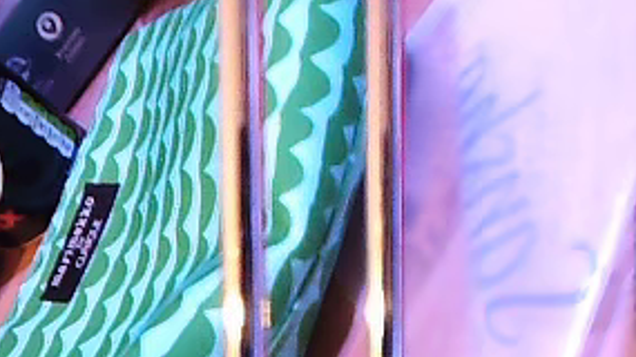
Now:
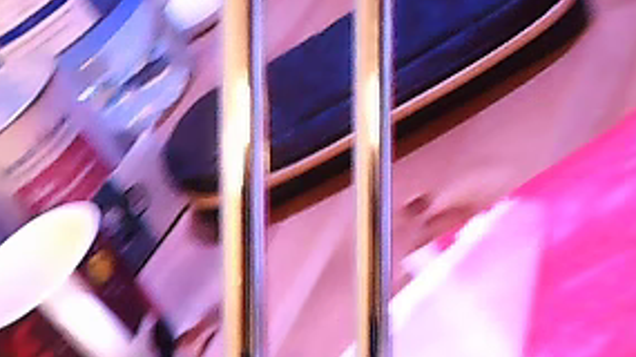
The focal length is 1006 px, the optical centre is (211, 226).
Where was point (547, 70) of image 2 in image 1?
out of view
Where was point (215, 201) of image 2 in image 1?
out of view
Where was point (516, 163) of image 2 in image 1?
out of view
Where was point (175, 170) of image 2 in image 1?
out of view
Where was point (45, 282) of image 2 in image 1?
out of view
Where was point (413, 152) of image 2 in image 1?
out of view
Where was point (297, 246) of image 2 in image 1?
out of view
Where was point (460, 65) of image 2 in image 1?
out of view
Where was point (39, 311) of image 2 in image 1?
out of view
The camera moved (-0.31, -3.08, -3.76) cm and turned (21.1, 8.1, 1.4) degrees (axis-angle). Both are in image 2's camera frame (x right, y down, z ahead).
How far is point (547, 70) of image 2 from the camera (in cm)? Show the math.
Same point in image 1: out of view, so can't triangulate
Depth by eye ≈ 49.4 cm
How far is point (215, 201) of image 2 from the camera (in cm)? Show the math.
Same point in image 1: out of view, so can't triangulate
Depth by eye ≈ 54.1 cm
